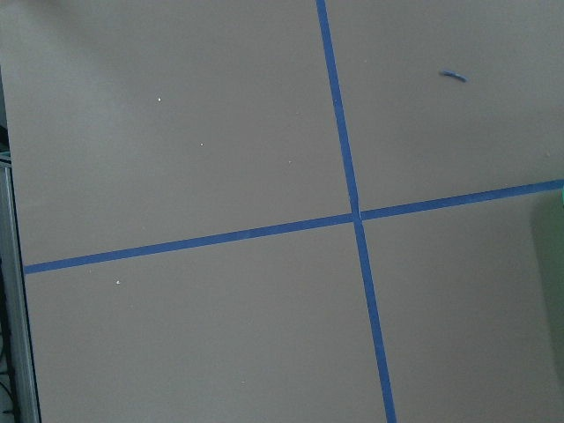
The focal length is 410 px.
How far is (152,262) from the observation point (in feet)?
1.575

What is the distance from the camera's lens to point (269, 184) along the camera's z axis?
1.535 feet

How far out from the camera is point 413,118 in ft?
1.482

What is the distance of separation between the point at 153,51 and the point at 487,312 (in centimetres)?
48.2

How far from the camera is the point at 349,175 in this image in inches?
18.00

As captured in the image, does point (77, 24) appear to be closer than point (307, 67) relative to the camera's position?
No

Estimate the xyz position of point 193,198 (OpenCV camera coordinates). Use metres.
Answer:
(-0.103, -0.017, 0.478)

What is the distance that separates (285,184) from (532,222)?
26.7 centimetres

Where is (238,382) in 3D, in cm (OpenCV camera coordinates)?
(-4.9, 19.1, 46.1)

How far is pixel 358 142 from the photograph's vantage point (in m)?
0.458

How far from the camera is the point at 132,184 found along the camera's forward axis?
488 mm

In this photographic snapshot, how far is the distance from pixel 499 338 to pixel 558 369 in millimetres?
65

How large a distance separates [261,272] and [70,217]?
0.244m

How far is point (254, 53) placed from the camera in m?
0.477

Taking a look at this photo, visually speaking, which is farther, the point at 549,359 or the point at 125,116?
the point at 125,116

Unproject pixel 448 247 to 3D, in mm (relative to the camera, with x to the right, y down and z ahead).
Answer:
(180, 37, 440)

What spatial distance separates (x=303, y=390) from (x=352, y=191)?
227 millimetres

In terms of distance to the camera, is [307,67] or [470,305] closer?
[470,305]

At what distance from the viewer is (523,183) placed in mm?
434

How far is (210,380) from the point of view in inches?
18.30

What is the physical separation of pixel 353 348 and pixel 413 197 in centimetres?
17.7
